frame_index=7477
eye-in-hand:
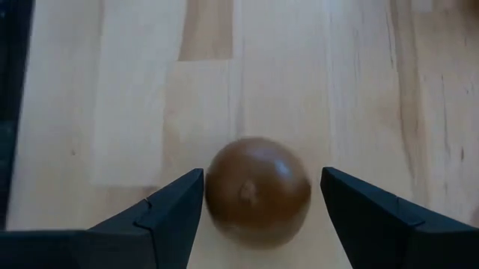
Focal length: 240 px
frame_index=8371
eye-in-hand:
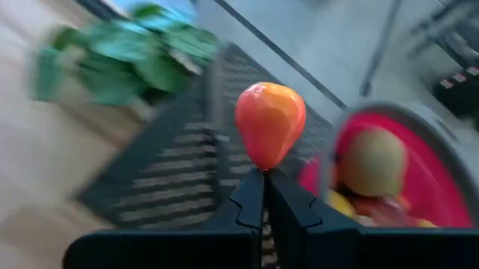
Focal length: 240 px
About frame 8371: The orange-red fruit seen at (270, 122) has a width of 3 centimeters.
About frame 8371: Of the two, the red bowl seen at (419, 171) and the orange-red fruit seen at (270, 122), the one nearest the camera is the orange-red fruit.
